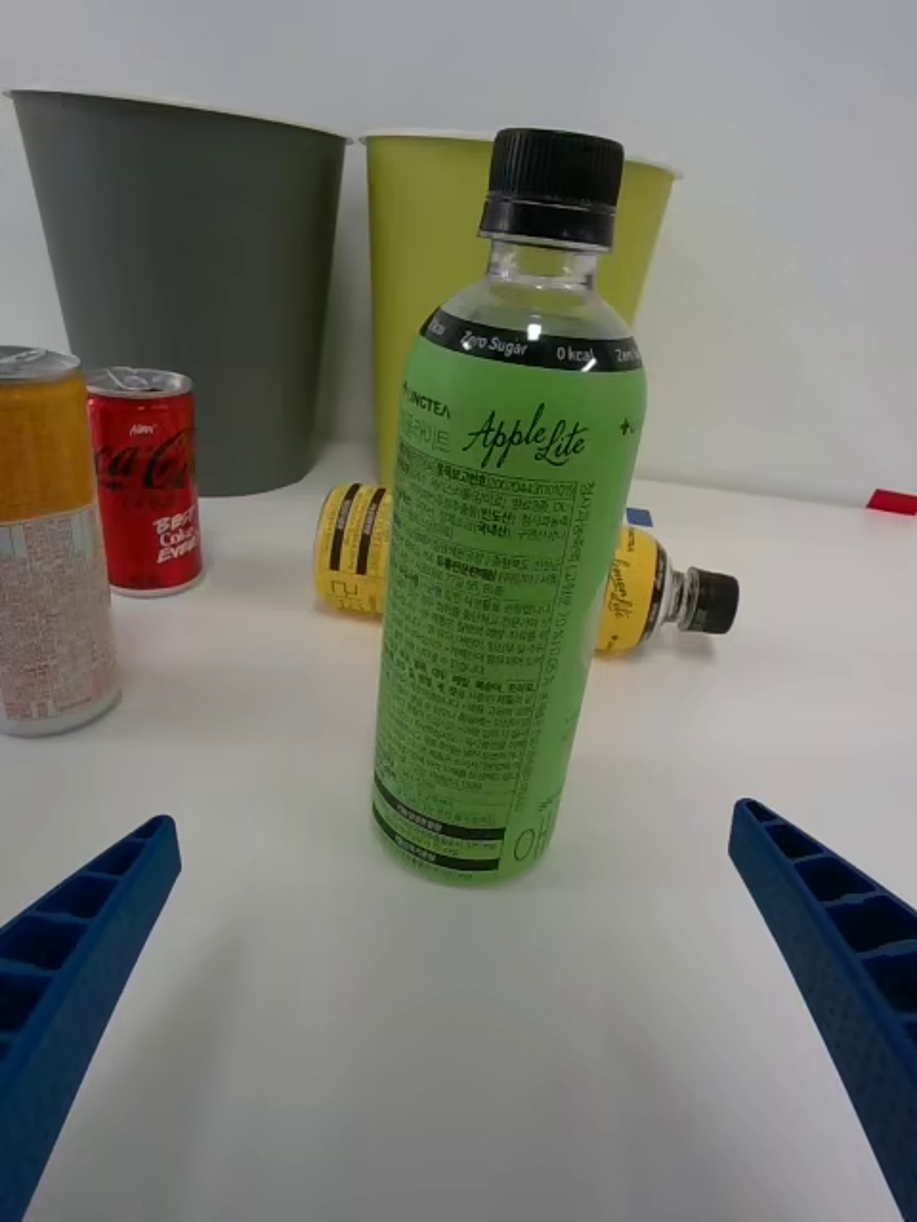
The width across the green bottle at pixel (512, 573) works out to 60mm.
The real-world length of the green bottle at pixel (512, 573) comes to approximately 202mm.
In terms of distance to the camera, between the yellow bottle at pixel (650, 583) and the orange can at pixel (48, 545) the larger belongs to the yellow bottle.
